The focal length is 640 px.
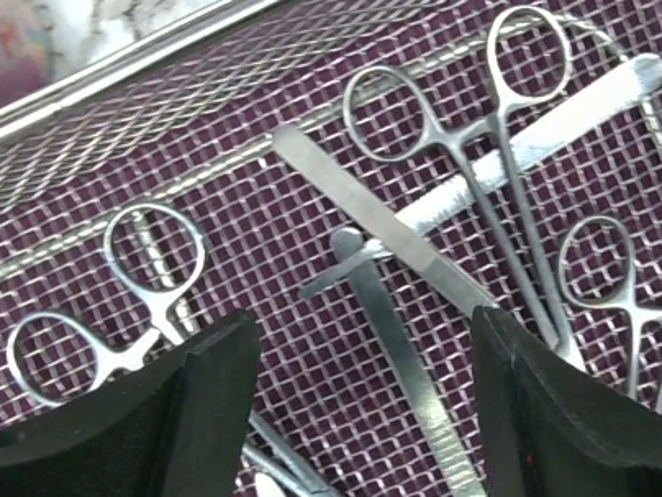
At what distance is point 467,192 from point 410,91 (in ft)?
0.114

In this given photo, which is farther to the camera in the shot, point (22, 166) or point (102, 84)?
point (22, 166)

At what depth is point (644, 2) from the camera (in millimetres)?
182

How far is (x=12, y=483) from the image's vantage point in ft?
0.172

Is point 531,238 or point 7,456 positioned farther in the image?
point 531,238

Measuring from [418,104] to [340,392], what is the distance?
0.091 m

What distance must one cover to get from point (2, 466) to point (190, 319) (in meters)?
0.144

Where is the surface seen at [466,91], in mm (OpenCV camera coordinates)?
(40, -47, 188)

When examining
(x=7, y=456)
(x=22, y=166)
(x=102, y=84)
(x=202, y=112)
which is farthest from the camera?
(x=202, y=112)

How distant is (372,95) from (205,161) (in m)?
0.054

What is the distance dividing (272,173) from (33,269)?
0.079m

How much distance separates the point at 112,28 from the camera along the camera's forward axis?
0.198m

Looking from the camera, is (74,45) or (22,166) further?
(74,45)

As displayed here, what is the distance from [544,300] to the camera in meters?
0.191

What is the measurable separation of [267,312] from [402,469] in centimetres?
6.5

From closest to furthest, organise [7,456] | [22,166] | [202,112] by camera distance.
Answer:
[7,456]
[22,166]
[202,112]

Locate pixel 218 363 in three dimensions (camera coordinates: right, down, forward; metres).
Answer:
(-0.019, 0.020, 0.113)

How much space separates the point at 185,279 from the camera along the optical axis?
0.201 m

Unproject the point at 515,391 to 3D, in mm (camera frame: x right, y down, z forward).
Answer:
(27, 21, 91)

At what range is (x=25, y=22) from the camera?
183 millimetres

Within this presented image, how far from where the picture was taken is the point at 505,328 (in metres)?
0.121

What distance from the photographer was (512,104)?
0.597 ft

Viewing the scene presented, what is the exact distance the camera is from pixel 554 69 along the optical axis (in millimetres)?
186
